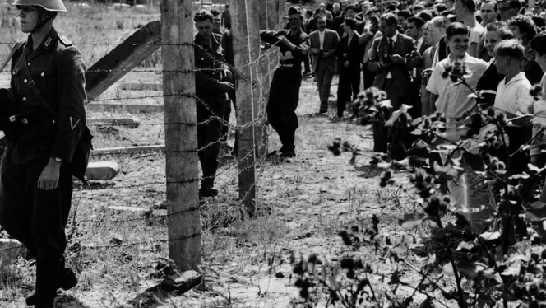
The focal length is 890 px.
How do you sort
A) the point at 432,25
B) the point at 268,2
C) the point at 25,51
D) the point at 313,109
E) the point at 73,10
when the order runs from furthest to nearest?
the point at 73,10 > the point at 313,109 > the point at 268,2 > the point at 432,25 > the point at 25,51

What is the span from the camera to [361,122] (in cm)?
322

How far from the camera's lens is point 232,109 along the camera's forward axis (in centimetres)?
1529

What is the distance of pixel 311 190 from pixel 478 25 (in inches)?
96.0

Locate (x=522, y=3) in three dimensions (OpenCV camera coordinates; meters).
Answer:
(3.32, -2.00, 11.78)

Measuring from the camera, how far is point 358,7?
87.4ft

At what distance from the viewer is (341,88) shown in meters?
15.3

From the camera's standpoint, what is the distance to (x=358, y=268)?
319 cm

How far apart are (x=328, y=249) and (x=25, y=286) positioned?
2.26 meters

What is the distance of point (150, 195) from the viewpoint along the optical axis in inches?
345

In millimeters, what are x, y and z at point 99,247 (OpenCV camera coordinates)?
(-1214, 655, 6238)

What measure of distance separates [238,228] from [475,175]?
3977 mm

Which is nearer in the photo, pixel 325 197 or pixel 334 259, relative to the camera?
pixel 334 259

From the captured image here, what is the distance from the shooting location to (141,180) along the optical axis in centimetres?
952

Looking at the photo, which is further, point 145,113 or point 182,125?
point 145,113

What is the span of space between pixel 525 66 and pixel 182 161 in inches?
131

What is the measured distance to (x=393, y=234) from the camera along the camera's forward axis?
6.88 metres

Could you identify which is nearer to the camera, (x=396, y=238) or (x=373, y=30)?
(x=396, y=238)

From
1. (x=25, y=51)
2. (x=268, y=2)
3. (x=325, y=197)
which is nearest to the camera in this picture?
(x=25, y=51)

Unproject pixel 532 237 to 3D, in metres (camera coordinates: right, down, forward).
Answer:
(1.04, 0.34, 3.55)

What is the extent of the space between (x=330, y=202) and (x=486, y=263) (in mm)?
5375

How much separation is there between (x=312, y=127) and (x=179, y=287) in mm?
8745

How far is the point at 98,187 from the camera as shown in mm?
8955
